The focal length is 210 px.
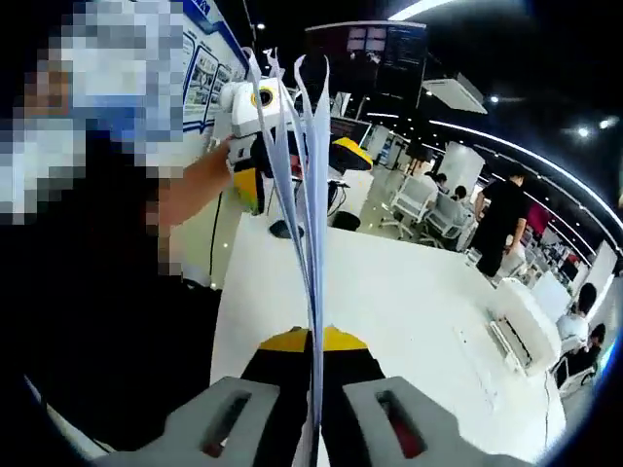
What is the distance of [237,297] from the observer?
36.2 cm

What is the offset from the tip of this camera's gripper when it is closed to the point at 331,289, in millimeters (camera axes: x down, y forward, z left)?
(65, 332, -33)

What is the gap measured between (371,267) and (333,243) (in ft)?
0.453

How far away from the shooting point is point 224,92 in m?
0.186

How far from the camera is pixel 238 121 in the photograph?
0.195m

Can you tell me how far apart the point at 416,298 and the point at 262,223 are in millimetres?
509

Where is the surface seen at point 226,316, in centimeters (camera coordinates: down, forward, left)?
(13.9, 31.6, 14.9)

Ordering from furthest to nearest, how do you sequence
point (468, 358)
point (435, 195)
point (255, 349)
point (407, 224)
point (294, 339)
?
1. point (407, 224)
2. point (435, 195)
3. point (468, 358)
4. point (255, 349)
5. point (294, 339)

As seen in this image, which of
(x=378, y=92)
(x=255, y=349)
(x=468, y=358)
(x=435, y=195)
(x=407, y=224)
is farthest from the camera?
(x=407, y=224)

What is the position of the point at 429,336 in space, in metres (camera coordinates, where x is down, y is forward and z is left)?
(0.239, 0.393, -0.283)

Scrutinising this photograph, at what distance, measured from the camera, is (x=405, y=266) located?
64.4 centimetres

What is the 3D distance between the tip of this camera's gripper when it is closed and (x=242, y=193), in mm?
155

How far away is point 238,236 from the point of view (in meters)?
0.526

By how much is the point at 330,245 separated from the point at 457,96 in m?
3.299

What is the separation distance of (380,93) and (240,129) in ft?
2.120

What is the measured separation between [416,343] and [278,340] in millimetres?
412

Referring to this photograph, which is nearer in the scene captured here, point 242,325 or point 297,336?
point 297,336

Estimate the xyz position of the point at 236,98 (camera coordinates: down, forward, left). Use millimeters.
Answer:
(-156, 181, 86)

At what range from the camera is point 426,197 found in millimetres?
2426

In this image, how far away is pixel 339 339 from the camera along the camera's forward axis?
0.311 feet

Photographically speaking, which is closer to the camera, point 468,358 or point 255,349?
point 255,349

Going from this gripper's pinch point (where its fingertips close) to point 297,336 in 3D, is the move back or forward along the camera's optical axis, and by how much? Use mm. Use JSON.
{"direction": "back", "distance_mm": 30}

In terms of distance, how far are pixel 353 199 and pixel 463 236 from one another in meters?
2.044

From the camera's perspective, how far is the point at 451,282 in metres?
0.638

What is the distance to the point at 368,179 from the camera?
200.1 cm

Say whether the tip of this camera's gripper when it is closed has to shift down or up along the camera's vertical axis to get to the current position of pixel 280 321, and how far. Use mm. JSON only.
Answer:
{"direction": "down", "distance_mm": 98}

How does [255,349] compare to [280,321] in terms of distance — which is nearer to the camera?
[255,349]
